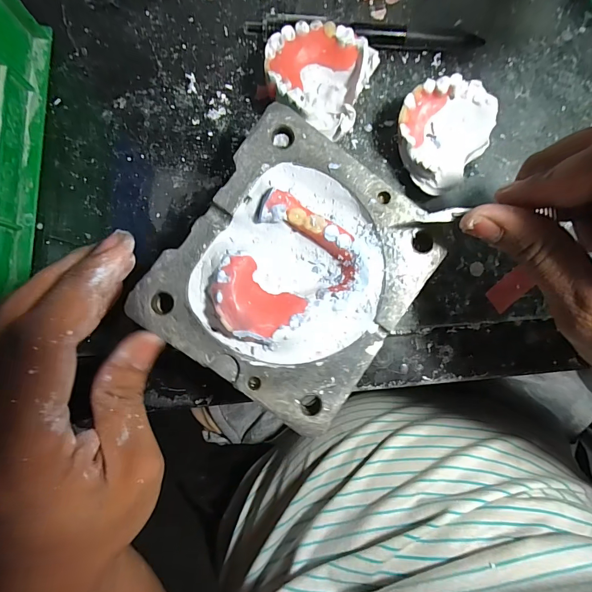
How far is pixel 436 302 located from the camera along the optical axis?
227 mm

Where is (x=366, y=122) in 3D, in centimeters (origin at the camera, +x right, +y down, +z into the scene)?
(4.3, -10.7, 22.1)

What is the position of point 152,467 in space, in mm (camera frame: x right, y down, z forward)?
(-64, 77, 159)

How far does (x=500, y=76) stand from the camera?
229 millimetres

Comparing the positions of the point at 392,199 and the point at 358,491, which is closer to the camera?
the point at 392,199

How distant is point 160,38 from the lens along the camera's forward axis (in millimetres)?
210

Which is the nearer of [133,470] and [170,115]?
[133,470]

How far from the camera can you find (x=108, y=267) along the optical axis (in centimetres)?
13.8

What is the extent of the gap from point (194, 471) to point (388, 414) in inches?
10.24

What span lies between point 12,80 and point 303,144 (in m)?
0.154

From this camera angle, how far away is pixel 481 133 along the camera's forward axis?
0.704 feet

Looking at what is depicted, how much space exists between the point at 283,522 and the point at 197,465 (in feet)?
0.620

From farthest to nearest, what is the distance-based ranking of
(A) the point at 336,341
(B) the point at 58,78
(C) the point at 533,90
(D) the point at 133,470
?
(C) the point at 533,90 → (B) the point at 58,78 → (A) the point at 336,341 → (D) the point at 133,470

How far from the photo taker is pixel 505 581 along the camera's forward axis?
0.661ft

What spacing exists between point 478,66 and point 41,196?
0.905ft

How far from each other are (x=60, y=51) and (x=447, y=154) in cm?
23.4

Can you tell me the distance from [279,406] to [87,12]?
0.247 metres

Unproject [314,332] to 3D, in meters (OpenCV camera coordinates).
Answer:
(0.009, 0.018, 0.179)

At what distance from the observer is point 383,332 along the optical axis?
18.3 cm

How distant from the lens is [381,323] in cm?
18.2

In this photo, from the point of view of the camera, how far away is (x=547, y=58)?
0.232m

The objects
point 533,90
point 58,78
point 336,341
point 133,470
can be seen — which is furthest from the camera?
point 533,90

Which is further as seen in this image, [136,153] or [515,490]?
[515,490]
